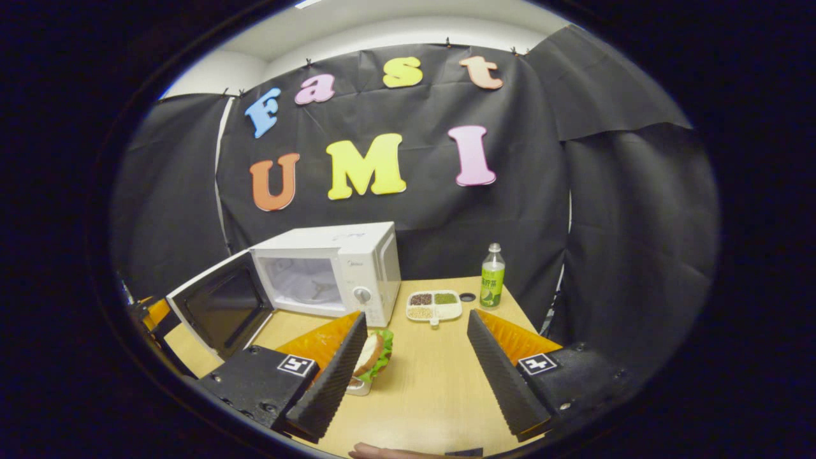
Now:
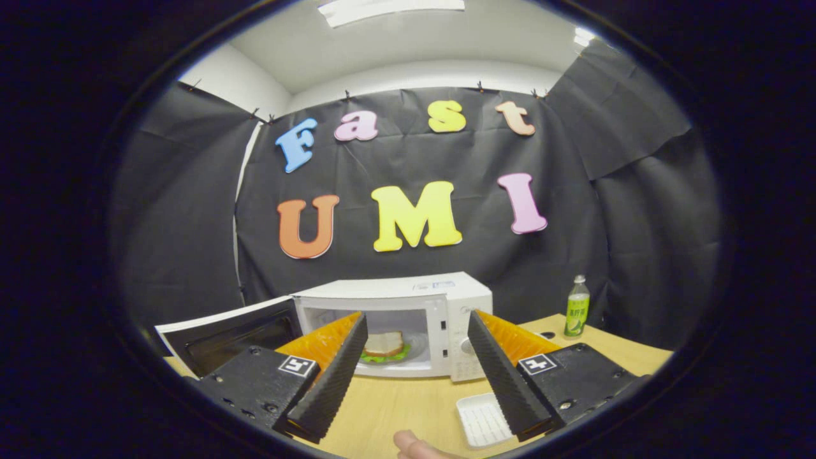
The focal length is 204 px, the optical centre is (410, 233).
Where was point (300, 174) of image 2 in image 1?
[267, 138]
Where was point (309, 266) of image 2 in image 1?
[278, 217]
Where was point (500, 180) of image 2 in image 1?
[450, 131]
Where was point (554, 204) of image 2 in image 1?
[510, 160]
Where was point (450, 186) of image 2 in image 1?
[398, 138]
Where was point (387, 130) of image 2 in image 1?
[343, 90]
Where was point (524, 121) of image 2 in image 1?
[491, 75]
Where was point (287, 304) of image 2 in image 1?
[245, 256]
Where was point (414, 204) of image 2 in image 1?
[363, 155]
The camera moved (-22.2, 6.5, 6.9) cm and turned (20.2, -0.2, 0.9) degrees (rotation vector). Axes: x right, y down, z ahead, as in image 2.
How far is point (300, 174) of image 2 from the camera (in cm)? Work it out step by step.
In image 1: (267, 138)
Lens distortion: too large to triangulate
Depth by eye ≈ 82.7 cm
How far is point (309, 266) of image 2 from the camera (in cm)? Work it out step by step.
In image 1: (278, 217)
Lens distortion: too large to triangulate
Depth by eye ≈ 75.6 cm
